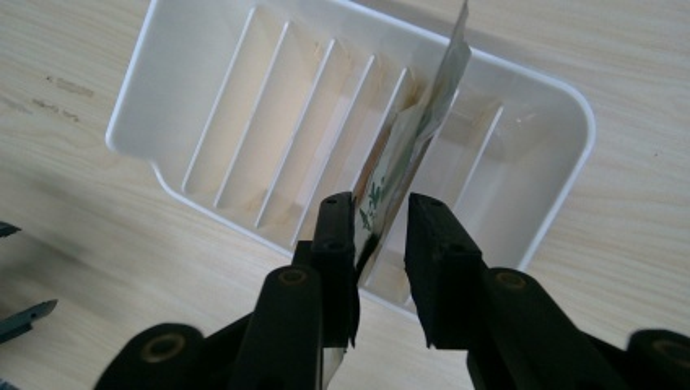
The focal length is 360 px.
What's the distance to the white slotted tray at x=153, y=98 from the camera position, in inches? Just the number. 8.6
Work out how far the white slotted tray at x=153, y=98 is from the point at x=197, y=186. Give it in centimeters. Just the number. 6.1
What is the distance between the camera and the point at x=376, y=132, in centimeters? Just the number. 25.8
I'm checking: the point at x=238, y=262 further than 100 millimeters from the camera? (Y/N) Y.
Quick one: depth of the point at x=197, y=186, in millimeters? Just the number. 239
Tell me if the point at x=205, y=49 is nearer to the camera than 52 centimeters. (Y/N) Y.
